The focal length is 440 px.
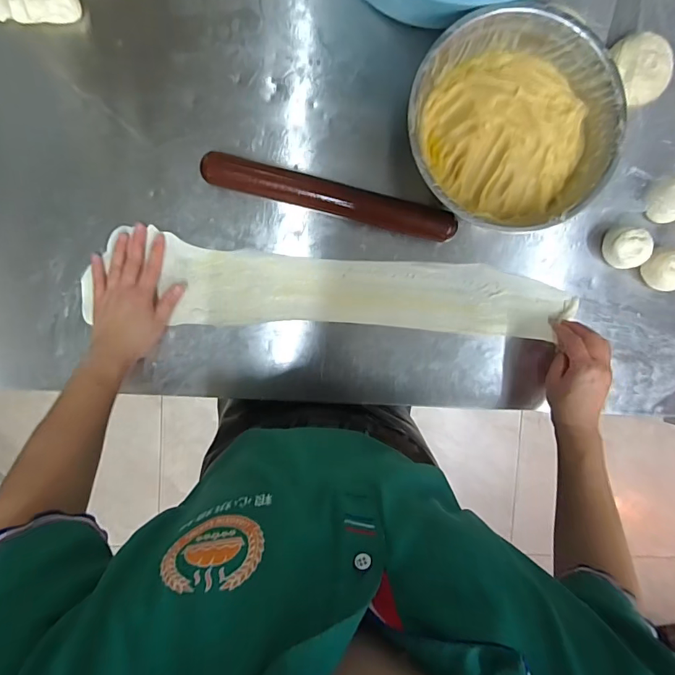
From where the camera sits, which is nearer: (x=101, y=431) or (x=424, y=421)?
(x=101, y=431)

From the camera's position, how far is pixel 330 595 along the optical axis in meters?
0.229

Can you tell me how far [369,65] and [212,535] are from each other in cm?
57.0

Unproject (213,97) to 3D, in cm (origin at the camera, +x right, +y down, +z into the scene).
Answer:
(-15.9, -30.8, 55.8)

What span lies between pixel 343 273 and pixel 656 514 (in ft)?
5.344

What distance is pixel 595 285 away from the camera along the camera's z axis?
1.988 feet

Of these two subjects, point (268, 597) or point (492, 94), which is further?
point (492, 94)

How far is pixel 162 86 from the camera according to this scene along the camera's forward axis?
1.810ft

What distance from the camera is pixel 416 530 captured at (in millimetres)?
278

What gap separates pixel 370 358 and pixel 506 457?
3.687ft

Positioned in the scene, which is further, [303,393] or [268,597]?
[303,393]

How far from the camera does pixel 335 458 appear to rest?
0.347 metres

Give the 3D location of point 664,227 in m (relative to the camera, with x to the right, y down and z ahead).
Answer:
(0.454, -0.152, 0.605)

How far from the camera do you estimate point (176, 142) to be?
1.828 ft

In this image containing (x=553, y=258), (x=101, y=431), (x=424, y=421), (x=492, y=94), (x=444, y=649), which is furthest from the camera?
(x=424, y=421)

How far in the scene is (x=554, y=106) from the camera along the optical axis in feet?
1.766

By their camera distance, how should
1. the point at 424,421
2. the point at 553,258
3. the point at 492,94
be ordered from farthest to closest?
the point at 424,421, the point at 553,258, the point at 492,94

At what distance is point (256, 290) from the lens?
0.575 metres

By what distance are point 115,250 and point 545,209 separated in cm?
54.6

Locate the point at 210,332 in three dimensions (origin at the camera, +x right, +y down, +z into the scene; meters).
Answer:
(-0.168, -0.007, 0.577)

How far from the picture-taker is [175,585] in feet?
0.726

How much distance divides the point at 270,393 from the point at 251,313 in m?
0.112

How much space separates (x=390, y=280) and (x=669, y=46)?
18.11 inches
